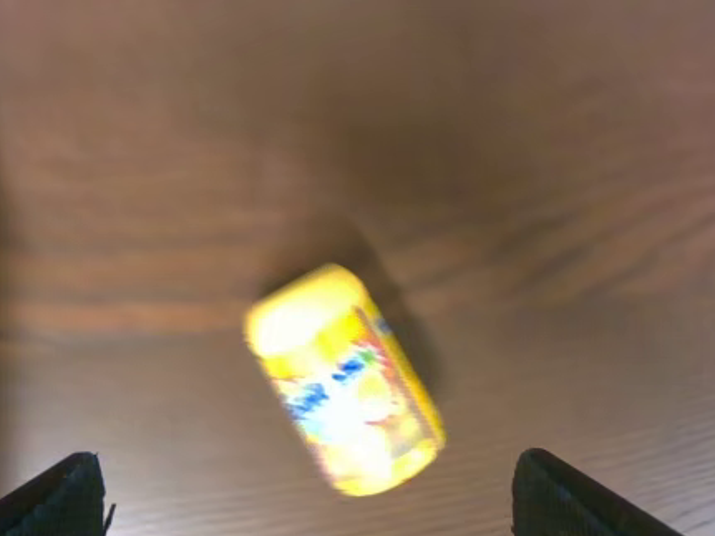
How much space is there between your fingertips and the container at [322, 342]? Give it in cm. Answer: 13.2 cm.
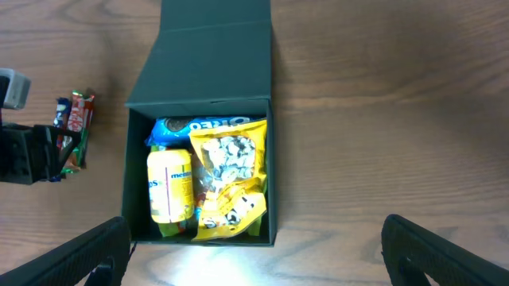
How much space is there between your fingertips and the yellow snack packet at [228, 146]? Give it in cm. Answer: 25.4 cm.
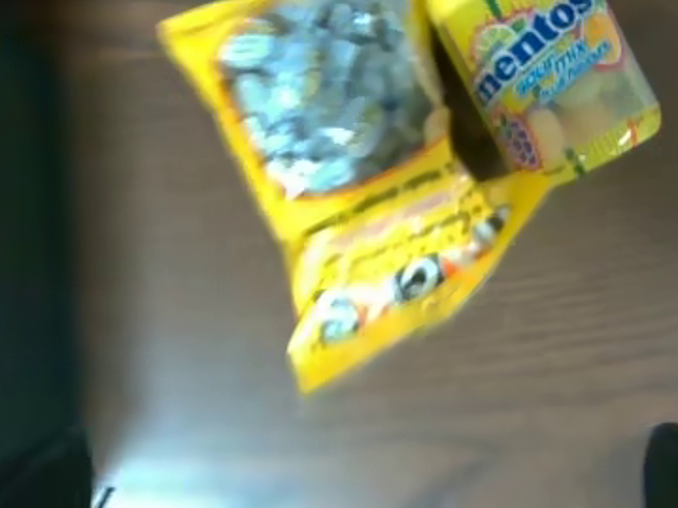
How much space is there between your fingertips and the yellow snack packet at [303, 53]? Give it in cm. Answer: 16.4 cm.
